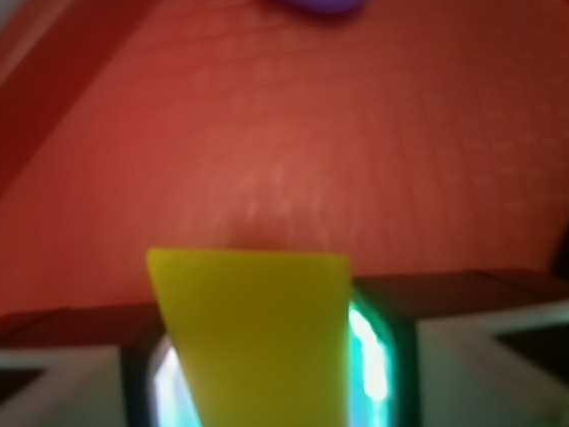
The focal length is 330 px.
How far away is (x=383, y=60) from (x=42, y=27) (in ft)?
0.305

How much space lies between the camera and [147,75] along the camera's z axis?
0.297 feet

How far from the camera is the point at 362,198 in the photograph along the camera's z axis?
0.312 ft

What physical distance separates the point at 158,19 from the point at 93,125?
0.036m

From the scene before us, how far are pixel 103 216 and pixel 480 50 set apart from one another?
124 mm

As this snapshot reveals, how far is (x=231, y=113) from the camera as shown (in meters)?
0.093

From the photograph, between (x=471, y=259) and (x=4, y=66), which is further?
(x=471, y=259)

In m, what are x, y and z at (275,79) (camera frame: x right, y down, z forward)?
(-0.002, -0.038, 0.094)

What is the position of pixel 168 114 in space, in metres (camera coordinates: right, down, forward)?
(-0.032, -0.028, 0.091)

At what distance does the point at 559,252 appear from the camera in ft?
0.330

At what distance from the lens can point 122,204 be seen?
89 millimetres

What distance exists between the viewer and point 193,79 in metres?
0.092

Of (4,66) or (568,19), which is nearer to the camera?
(4,66)

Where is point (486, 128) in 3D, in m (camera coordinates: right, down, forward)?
(0.062, -0.026, 0.100)

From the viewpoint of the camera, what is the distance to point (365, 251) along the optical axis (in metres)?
0.095

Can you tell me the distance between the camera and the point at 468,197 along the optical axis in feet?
0.324

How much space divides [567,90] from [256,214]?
0.111 meters

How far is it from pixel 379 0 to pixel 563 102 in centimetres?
6.9

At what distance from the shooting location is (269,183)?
93 millimetres
